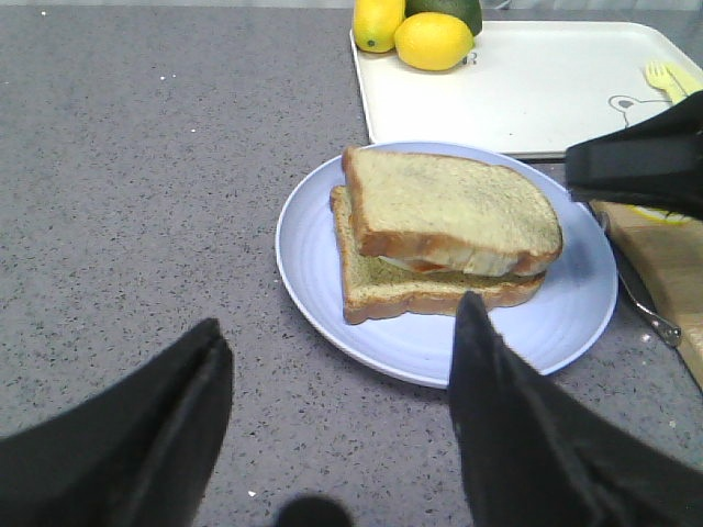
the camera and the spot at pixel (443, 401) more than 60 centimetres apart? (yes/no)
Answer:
no
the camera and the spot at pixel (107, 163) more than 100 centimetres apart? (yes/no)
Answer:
no
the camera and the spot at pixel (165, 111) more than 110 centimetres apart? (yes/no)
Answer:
no
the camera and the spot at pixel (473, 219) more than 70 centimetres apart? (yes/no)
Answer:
no
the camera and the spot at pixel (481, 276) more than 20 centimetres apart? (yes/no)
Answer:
yes
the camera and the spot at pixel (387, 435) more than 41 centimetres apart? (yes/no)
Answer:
no
